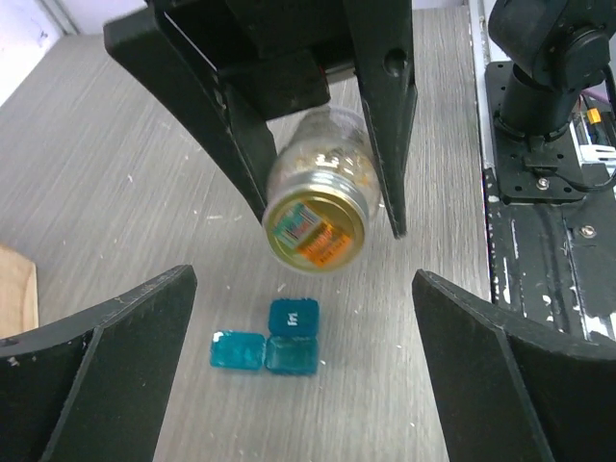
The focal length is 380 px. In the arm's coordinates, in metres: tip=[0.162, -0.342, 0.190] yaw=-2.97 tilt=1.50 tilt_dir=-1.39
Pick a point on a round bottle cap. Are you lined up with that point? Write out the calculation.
Round bottle cap: at (315, 221)
Going straight down, the gripper lands at: (348, 381)
Offset right in the picture ≈ 0.009 m, ignoring height (the point only appears left of the landing spot because of the viewpoint)
Offset up in the picture ≈ 0.010 m
Picture right, in the arm's axes = (cos(yaw), sin(yaw)) = (cos(-2.97), sin(-2.97)) = (-0.985, -0.171)
Picture up, in the arm's axes = (-sin(yaw), cos(yaw)) = (0.171, -0.985)
Move = offset right * picture right + offset up * picture up = 0.009 * (-0.985, -0.171) + 0.010 * (0.171, -0.985) = (-0.007, -0.011) m
New position = tip + move = (0.162, -0.342) + (-0.007, -0.011) = (0.155, -0.353) m
Distance to move = sqrt((-0.007)^2 + (-0.011)^2) = 0.013 m
Lined up (within 0.02 m)? 0.013 < 0.02, so yes
